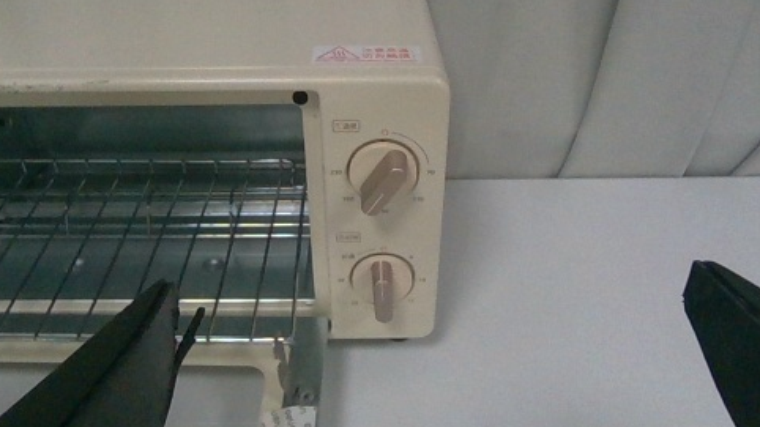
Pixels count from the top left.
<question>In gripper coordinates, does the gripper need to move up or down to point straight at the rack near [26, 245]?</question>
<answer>down</answer>
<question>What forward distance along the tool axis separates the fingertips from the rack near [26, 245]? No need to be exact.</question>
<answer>approx. 11 inches</answer>
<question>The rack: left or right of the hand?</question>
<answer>left</answer>
